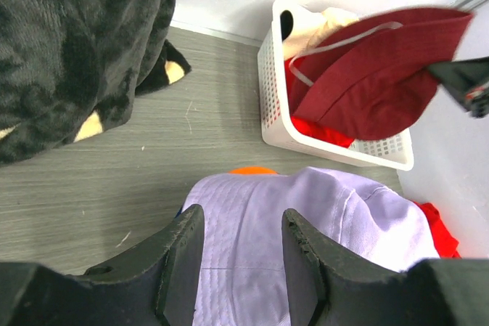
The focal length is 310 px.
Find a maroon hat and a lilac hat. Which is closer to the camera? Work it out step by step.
Maroon hat: at (368, 96), depth ≈ 50.8 cm
Lilac hat: at (351, 207), depth ≈ 19.5 cm
Compare the depths: 19.5 < 50.8
Closer to the camera: lilac hat
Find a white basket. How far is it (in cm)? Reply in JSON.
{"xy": [396, 159], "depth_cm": 64.3}
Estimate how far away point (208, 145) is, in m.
0.49
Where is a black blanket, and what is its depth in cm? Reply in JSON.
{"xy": [48, 62], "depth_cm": 20.7}
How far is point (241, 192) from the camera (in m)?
0.25
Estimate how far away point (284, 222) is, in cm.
13.1
